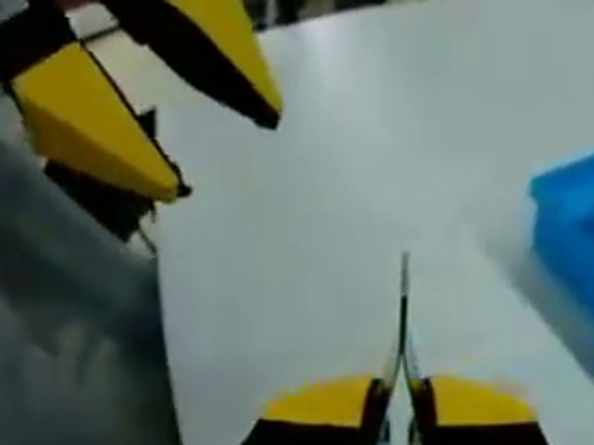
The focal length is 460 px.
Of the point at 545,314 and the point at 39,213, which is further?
the point at 39,213

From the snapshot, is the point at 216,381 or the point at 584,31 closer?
the point at 216,381

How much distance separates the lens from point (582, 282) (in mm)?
234

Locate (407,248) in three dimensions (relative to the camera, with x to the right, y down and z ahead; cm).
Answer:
(7.6, 1.9, 30.9)

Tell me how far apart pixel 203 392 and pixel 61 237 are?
137 millimetres

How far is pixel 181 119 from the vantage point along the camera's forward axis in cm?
52.6

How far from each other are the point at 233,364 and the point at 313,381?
0.167ft

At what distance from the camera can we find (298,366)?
0.260 metres

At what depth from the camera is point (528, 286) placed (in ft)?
0.857

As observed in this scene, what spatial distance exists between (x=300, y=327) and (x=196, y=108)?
1.156 feet

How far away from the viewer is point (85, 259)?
0.293m

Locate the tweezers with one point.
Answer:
[403,327]

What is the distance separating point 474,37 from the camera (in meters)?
0.565

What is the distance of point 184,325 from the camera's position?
0.298m

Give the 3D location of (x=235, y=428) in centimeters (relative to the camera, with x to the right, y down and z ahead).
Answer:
(-3.9, 11.6, 23.7)

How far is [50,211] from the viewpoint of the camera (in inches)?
11.02

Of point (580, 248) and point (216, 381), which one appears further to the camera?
point (216, 381)

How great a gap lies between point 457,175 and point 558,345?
17.4cm
